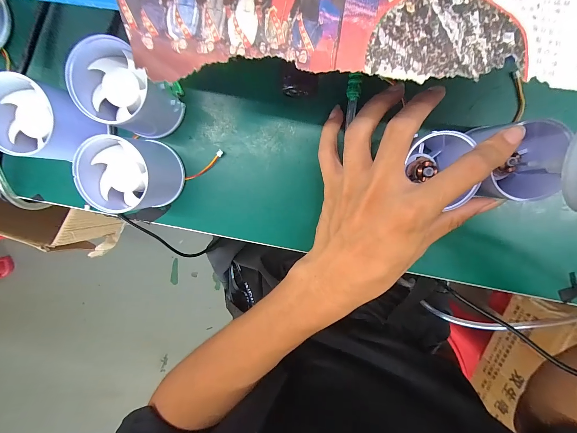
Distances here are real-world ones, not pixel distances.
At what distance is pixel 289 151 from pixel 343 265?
10.3 centimetres

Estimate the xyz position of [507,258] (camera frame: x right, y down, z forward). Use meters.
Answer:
(0.193, 0.037, 0.230)

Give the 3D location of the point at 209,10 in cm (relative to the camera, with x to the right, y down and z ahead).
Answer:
(-3.3, -8.7, 11.0)

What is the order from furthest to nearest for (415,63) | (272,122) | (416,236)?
1. (272,122)
2. (416,236)
3. (415,63)

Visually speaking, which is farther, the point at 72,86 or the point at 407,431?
the point at 407,431

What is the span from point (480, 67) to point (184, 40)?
0.418 feet

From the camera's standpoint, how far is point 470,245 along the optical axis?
0.230m

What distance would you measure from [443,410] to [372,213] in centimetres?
19.2

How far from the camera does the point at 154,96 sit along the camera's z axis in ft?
0.569

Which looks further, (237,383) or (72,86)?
(237,383)

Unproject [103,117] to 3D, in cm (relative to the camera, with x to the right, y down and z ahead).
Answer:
(-12.9, -6.9, 18.0)

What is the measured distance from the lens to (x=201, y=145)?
22.0cm

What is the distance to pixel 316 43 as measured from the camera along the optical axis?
0.111m

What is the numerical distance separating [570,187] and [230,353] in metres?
0.257

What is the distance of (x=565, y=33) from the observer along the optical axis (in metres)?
0.112

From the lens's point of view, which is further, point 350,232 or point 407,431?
point 407,431

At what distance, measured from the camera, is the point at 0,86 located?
0.563ft

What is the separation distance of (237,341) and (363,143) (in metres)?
0.194

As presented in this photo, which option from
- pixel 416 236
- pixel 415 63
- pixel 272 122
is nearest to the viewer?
pixel 415 63

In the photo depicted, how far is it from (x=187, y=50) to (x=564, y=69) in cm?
16.3

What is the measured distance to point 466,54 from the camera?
0.366 feet

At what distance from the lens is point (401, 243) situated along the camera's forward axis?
0.163m

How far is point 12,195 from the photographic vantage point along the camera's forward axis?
0.223 m
